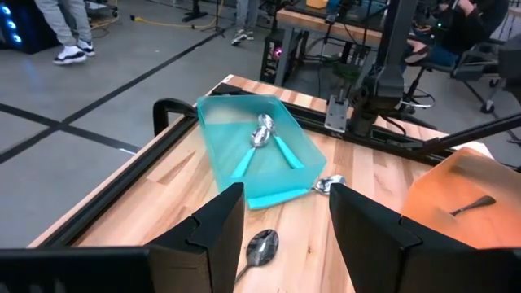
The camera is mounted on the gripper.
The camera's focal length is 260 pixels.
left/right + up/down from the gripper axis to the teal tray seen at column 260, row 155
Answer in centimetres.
left: 1.8, down: 13.9
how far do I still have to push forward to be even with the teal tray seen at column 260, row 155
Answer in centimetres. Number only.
40.4
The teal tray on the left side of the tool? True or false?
true
